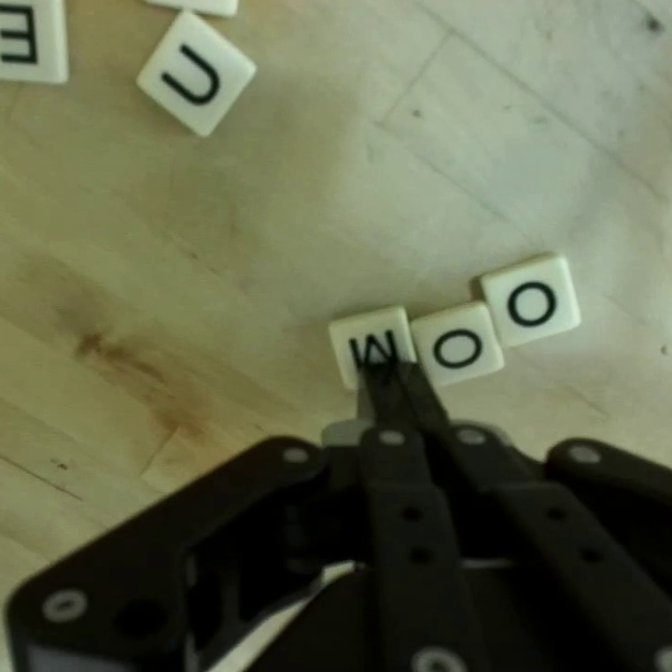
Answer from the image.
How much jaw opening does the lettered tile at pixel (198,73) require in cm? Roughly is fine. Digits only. 2
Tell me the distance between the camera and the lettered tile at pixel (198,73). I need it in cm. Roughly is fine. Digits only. 14
